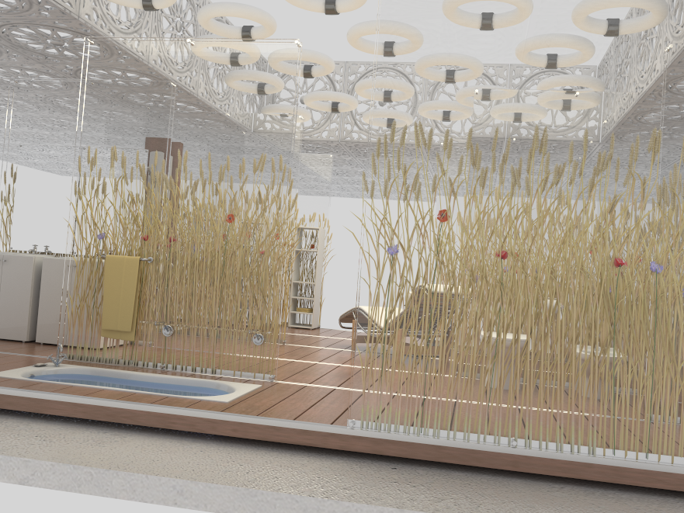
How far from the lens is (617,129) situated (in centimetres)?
357

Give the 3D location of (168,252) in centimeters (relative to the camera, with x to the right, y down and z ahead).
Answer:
(-135, -3, 538)

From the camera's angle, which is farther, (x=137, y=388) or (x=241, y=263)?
(x=241, y=263)

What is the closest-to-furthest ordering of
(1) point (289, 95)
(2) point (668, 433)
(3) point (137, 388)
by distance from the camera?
1. (2) point (668, 433)
2. (3) point (137, 388)
3. (1) point (289, 95)

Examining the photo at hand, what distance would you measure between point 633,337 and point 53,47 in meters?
5.77

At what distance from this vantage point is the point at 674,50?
3.53 metres

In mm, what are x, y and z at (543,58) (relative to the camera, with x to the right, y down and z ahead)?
(1078, -1062, 3663)

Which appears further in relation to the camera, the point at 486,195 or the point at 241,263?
the point at 241,263

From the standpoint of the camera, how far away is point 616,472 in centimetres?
353

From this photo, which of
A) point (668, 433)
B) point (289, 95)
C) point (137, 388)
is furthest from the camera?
point (289, 95)

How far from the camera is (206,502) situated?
10.6 ft

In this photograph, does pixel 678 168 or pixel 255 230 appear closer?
pixel 678 168

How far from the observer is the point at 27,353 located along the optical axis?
573 cm

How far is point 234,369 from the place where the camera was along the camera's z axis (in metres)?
5.24

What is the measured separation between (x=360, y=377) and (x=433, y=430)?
48 cm

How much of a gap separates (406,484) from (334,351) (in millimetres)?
4073

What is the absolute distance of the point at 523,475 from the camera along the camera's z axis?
3729 millimetres

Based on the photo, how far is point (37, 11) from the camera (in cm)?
562

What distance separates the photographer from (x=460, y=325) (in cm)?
370

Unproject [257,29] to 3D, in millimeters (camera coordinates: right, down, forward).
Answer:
(-791, -2129, 6435)

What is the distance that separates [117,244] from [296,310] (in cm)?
484

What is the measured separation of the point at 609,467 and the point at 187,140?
3.75 metres

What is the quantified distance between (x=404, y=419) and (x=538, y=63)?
2.05m
